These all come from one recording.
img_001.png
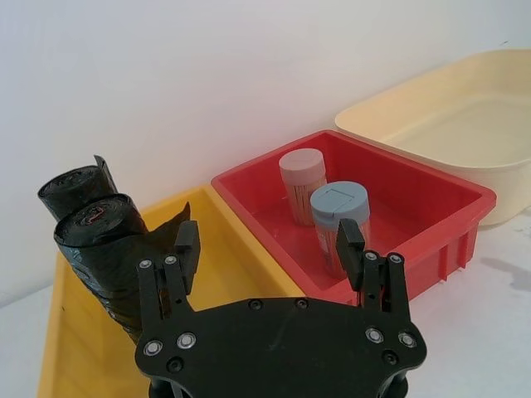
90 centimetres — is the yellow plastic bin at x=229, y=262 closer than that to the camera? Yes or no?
yes

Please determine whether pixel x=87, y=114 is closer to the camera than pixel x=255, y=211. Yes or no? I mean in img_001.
yes

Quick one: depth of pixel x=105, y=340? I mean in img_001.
Roughly 33.5 centimetres.

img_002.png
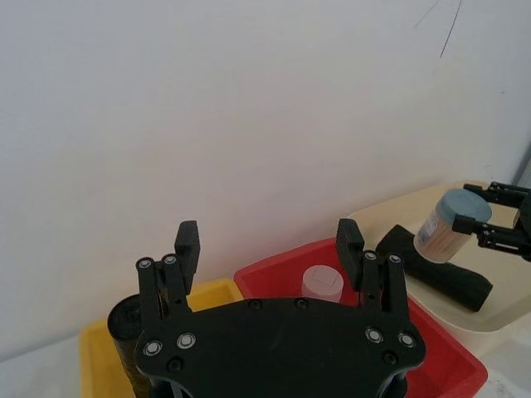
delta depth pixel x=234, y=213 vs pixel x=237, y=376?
Around 35.9 centimetres, I think.

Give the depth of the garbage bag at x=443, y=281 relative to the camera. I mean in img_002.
Somewhere near 52.0 centimetres.

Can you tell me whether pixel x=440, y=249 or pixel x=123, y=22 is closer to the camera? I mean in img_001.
Should be pixel x=440, y=249.

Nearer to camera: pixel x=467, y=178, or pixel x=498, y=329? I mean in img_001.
The nearer one is pixel x=498, y=329.

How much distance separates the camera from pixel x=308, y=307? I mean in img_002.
Somewhere near 12.5 centimetres.

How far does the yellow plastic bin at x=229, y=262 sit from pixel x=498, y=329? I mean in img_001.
Straight line: 27.0 centimetres.

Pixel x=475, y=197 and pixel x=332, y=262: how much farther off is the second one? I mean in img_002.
Close to 17.3 centimetres.

